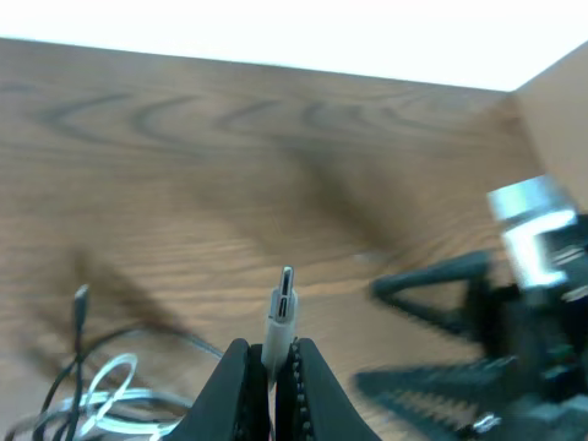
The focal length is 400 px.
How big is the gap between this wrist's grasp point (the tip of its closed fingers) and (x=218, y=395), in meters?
0.030

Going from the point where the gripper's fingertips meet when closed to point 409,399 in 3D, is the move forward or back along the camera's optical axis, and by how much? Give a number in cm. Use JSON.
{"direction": "forward", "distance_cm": 9.7}

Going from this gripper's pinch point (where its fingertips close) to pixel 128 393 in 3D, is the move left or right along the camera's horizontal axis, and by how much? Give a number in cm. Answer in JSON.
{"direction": "left", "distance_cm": 15.2}

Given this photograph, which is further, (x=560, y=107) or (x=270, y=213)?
(x=560, y=107)

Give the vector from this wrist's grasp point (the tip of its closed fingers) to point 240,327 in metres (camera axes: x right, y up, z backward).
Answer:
(-0.054, -0.085, -0.344)

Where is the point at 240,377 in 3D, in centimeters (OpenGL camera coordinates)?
(-1.0, -2.9, -7.3)

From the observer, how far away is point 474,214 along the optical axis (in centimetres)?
69.4

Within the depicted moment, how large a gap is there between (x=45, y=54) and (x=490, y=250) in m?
0.703

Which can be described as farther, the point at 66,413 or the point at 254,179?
the point at 254,179

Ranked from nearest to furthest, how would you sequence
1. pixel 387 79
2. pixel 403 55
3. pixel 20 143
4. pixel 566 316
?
1. pixel 566 316
2. pixel 20 143
3. pixel 403 55
4. pixel 387 79

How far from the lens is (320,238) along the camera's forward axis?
529mm

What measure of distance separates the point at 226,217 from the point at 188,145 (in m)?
0.102

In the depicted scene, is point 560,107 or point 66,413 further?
point 560,107

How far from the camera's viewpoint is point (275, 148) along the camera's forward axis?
54.4 centimetres

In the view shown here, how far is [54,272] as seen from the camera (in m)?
0.371

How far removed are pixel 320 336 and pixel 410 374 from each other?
29.7cm

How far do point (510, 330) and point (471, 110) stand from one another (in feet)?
2.269

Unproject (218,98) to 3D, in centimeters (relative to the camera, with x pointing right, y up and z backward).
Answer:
(-10.2, 16.4, -53.0)

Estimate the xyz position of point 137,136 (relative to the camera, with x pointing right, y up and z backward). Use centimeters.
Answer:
(-18.4, 9.9, -45.8)

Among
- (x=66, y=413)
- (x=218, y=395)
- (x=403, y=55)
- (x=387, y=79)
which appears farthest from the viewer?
(x=387, y=79)

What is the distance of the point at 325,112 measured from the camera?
0.612 metres

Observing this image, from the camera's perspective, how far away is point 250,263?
470mm

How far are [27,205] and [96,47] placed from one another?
21.8cm

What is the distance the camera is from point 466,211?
0.686 meters

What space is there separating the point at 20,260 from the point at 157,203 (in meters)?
0.144

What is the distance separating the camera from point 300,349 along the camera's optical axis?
0.086 metres

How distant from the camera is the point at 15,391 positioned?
328 millimetres
